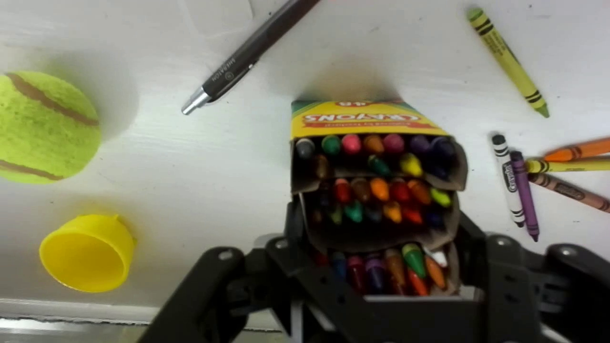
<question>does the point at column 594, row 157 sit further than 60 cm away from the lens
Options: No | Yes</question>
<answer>No</answer>
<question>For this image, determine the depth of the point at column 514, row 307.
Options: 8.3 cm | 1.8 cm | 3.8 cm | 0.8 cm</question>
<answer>8.3 cm</answer>
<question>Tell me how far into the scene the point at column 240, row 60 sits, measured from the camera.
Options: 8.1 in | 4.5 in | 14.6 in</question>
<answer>8.1 in</answer>
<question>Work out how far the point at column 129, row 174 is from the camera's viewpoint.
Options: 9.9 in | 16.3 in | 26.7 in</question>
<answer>9.9 in</answer>
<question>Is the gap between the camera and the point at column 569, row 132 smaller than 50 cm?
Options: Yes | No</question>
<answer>Yes</answer>
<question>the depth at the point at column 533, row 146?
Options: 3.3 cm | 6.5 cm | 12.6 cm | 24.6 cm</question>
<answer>24.6 cm</answer>
